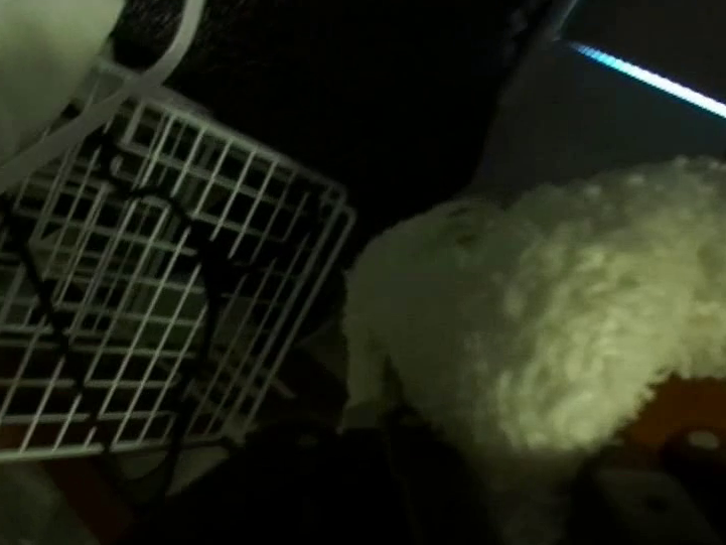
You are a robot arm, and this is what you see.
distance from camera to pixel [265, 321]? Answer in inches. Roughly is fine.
The depth is 25in.
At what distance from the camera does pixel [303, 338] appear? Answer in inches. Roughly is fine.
I'd estimate 27in.
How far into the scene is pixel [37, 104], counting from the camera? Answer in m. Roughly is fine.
The depth is 0.37m.
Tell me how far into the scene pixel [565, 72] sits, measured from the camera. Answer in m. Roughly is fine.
Roughly 0.72m.
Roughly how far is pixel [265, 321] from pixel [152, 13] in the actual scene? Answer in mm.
That's roughly 299mm.
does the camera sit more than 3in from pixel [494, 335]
yes
